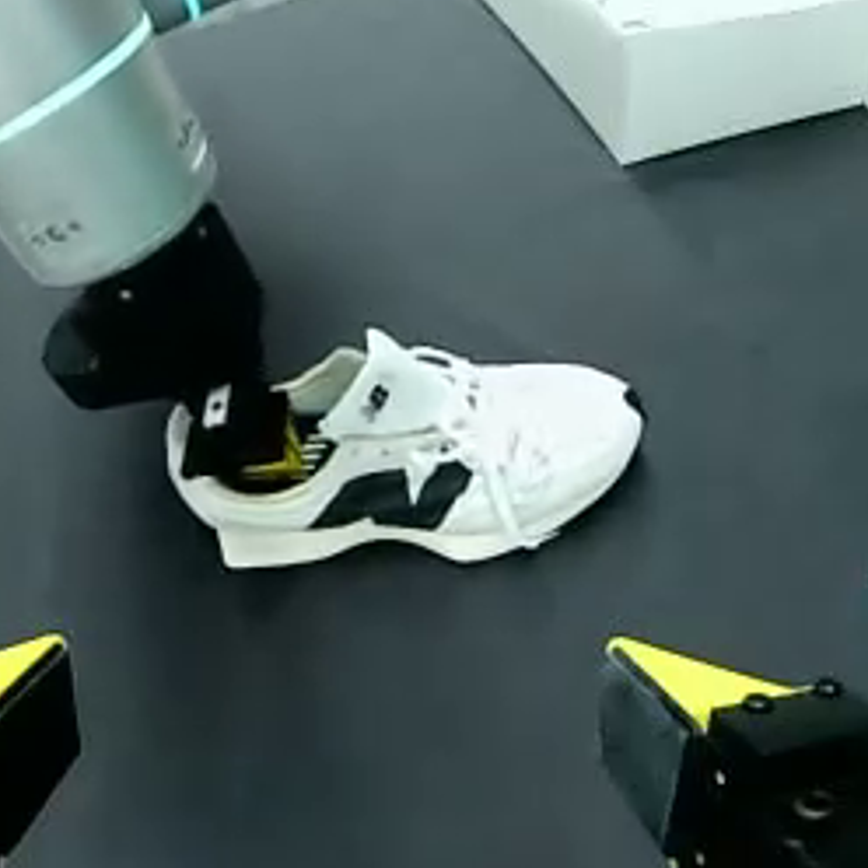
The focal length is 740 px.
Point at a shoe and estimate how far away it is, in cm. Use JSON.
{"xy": [463, 460], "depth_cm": 41.8}
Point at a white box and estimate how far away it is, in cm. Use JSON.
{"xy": [701, 33], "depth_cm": 48.3}
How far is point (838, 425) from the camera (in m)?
0.429
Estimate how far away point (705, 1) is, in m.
0.645
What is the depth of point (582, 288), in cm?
53.7
